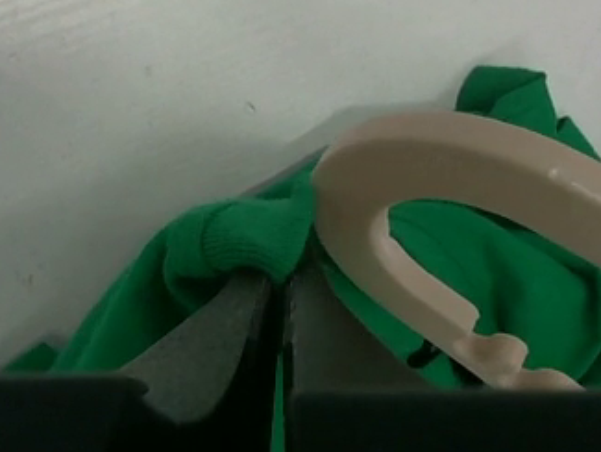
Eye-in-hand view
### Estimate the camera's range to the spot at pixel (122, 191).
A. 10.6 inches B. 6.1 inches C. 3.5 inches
A. 10.6 inches

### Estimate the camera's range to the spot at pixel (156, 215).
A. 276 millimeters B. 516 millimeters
A. 276 millimeters

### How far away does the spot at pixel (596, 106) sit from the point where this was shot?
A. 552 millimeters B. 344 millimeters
B. 344 millimeters

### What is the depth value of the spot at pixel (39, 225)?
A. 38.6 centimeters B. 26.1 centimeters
B. 26.1 centimeters

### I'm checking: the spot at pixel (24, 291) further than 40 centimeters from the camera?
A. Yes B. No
B. No

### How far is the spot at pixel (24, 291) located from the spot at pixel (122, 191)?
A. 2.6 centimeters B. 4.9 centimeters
B. 4.9 centimeters

